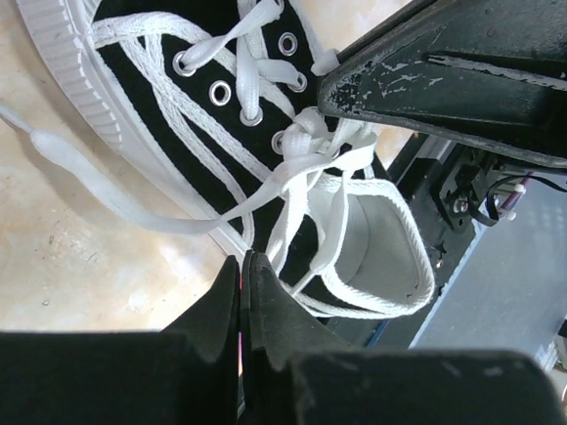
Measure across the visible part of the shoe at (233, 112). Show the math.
Actual size ≈ 16.6 cm
Opposite edges: (17, 3), (400, 196)
Apparent size = √((400 - 17)² + (196 - 3)²) = 429 px
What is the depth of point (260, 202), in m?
0.158
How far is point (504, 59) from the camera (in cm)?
12.4
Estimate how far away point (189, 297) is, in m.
0.230
